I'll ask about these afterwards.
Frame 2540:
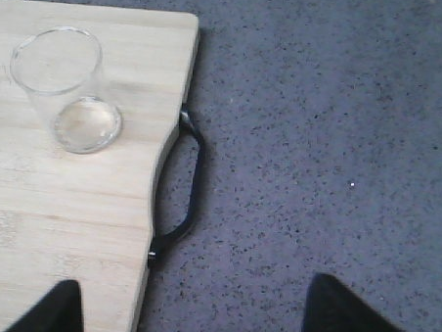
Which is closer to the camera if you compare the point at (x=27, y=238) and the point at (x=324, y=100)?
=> the point at (x=27, y=238)
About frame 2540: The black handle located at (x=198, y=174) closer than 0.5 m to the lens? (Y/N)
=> Y
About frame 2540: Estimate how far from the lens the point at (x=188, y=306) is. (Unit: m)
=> 0.261 m
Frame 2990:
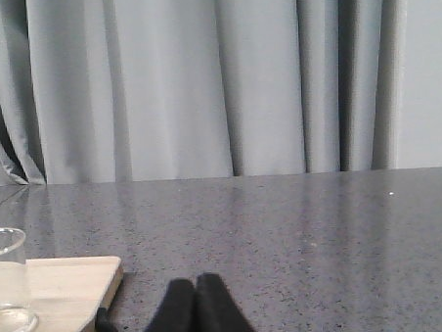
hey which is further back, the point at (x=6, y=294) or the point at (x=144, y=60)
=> the point at (x=144, y=60)
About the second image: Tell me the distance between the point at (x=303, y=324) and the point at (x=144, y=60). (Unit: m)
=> 0.504 m
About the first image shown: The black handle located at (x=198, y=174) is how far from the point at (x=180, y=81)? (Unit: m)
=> 0.070 m
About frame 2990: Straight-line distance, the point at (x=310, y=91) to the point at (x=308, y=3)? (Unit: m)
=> 0.121 m
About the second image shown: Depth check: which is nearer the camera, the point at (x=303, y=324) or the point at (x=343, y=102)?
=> the point at (x=303, y=324)
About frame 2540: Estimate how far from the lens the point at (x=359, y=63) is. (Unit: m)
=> 0.358 m
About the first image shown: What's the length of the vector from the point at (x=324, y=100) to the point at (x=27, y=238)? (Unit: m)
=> 0.213 m
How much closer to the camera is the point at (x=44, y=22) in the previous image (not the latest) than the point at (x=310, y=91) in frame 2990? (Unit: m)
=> 0.356 m
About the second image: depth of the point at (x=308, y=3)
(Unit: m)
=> 0.684 m
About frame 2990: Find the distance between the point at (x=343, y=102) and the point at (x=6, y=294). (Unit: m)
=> 0.570 m
